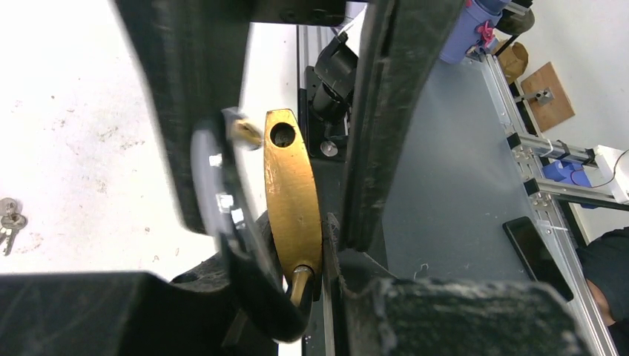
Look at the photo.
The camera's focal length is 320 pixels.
Okay, the spot at pixel 283,320 versus the spot at pixel 542,113: which one's closer to the camera?
(A) the spot at pixel 542,113
(B) the spot at pixel 283,320
(B)
What's the z-distance of the spot at pixel 84,73 from the camera?
(A) 20.8 centimetres
(B) 44.5 centimetres
(C) 9.7 centimetres
(B)
Tell me if the spot at pixel 594,163 is farther away than the spot at pixel 357,213.
(A) Yes
(B) No
(A)
